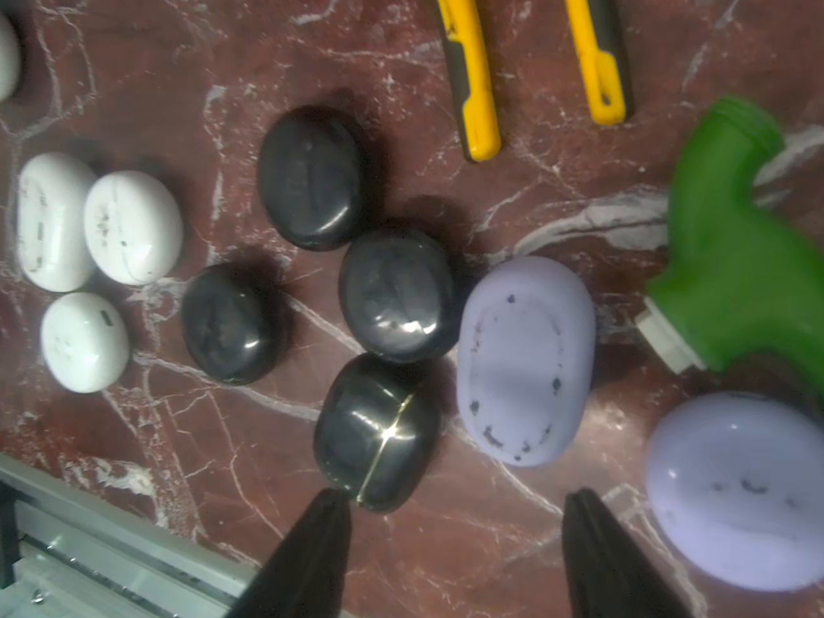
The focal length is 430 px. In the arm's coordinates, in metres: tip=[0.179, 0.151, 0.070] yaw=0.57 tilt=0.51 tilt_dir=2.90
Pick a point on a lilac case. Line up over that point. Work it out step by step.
Lilac case: pixel (524, 358)
Going straight down, the gripper lands at: (500, 431)
Offset right in the picture ≈ 0.006 m
Offset up in the picture ≈ 0.022 m
Picture right, in the arm's axes = (cos(yaw), sin(yaw)) = (cos(0.57), sin(0.57)) = (0.842, 0.540)
Picture up, in the arm's axes = (-sin(yaw), cos(yaw)) = (-0.540, 0.842)
Move = offset right · picture right + offset up · picture up = 0.006 · (0.842, 0.540) + 0.022 · (-0.540, 0.842) = (-0.007, 0.022) m
Goal = tip + move = (0.179, 0.151) + (-0.007, 0.022) = (0.172, 0.173) m
Length of the move = √((-0.007)² + 0.022²) = 0.023 m
Already lined up (within 0.02 m)? 0.023 ≥ 0.02, so no
